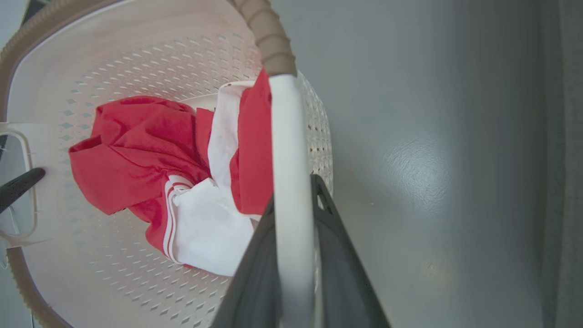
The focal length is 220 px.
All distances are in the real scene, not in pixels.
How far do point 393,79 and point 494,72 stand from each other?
0.308 feet

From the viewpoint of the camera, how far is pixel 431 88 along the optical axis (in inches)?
9.21

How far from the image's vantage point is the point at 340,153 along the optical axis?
266 millimetres

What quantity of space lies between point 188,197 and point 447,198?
24.9 cm

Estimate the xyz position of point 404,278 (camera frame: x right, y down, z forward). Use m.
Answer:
(0.124, 0.125, 0.240)

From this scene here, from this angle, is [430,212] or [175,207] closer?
[175,207]

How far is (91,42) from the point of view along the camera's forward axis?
6.13 inches

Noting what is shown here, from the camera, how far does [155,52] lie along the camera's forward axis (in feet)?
0.576

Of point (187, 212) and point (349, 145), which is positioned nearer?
point (187, 212)

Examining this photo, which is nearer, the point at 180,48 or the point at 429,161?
the point at 180,48

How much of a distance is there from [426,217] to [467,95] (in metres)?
0.132

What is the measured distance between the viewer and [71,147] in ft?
0.600

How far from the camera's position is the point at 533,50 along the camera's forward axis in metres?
0.197

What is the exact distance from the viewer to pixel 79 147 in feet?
0.608

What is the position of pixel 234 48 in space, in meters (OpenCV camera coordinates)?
(-0.043, -0.088, 0.167)

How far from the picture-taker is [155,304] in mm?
195

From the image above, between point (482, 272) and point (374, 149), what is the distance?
16.2cm

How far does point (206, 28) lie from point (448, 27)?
245mm

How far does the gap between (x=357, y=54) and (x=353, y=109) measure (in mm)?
66

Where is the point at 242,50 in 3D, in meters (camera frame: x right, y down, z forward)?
(-0.037, -0.087, 0.168)

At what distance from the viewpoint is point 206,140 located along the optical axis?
196mm
